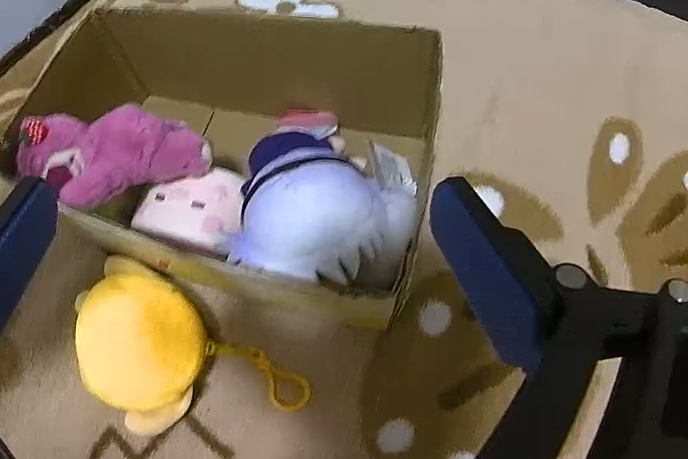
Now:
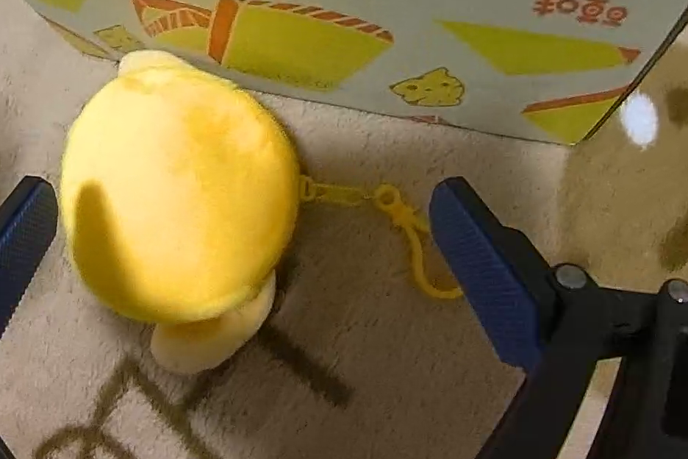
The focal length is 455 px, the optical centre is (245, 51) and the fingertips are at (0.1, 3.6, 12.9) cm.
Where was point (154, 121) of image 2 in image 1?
[127, 310]
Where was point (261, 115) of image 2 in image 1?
[186, 307]
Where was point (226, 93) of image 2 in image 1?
[167, 294]
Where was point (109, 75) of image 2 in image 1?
[99, 266]
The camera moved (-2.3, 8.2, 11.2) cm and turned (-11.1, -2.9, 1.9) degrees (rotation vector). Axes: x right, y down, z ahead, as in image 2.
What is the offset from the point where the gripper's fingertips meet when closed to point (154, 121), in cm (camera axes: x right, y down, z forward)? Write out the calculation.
Match in image 1: (127, 310)
Lens distortion: too large to triangulate
Depth ≈ 13.7 cm
Right of the camera = (x - centre x) * depth / focal length = (154 - 245) * 13.7 / 455 = -2.7 cm
Down from the camera = (y - centre y) * depth / focal length = (121 - 51) * 13.7 / 455 = 2.1 cm
From the fingertips = (right, down, depth) - fingertips = (-2.7, 2.1, 13.7) - (0.1, 3.6, 12.9) = (-2.8, -1.5, 0.8) cm
If I closed now, would that point be between the fingertips? maybe
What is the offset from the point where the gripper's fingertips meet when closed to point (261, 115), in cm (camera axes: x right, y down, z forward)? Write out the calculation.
Match in image 1: (186, 307)
Lens distortion: too large to triangulate
Depth ≈ 15.0 cm
Right of the camera = (x - centre x) * depth / focal length = (261 - 245) * 15.0 / 455 = 0.5 cm
Down from the camera = (y - centre y) * depth / focal length = (115 - 51) * 15.0 / 455 = 2.1 cm
From the fingertips = (right, down, depth) - fingertips = (0.5, 2.1, 15.0) - (0.1, 3.6, 12.9) = (0.4, -1.5, 2.1) cm
If I closed now, would that point be between the fingertips? no
